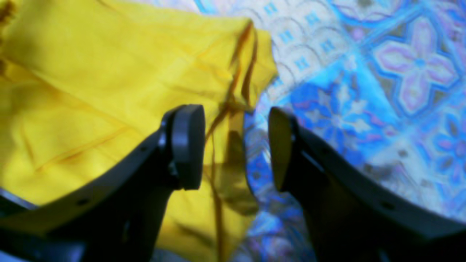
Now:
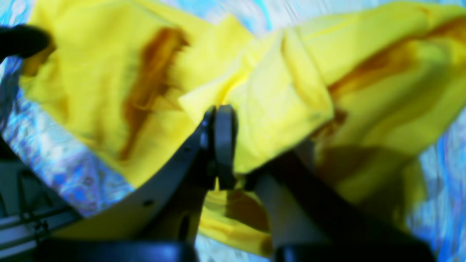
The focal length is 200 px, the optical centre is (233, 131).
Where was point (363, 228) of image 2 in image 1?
on the gripper
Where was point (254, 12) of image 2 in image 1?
out of view
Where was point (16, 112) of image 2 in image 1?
out of view
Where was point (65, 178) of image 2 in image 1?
out of view
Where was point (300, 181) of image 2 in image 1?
on the gripper
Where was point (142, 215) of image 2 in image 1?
on the gripper
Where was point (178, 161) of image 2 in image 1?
on the gripper
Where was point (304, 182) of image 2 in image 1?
on the gripper
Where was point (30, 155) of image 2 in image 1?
out of view
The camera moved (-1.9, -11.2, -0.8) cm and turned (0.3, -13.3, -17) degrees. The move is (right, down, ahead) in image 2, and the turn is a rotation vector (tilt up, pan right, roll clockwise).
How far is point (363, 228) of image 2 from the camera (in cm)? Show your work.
Same point in image 1: it moves with the camera, so can't triangulate
Depth ≈ 4.8 cm
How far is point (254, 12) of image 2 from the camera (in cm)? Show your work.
Same point in image 1: out of view, so can't triangulate
Depth ≈ 20.5 cm
